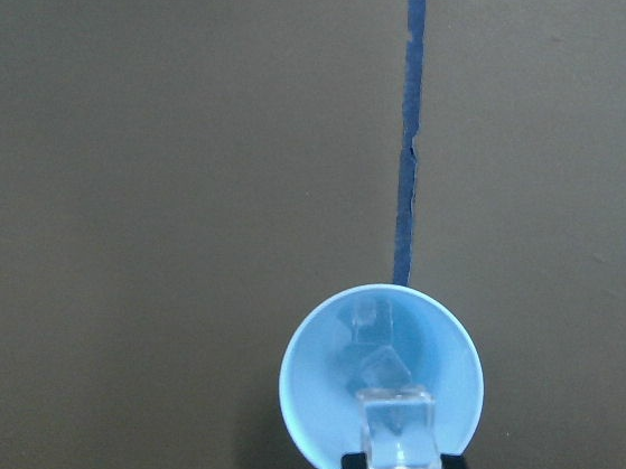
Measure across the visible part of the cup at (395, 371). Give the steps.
True size ≈ 7.7 cm
Edges: (280, 393), (477, 357)
Apparent size = √((477 − 280)² + (393 − 357)²) = 200 px
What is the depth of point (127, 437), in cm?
27.6
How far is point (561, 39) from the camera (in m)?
0.291
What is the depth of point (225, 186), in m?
0.286
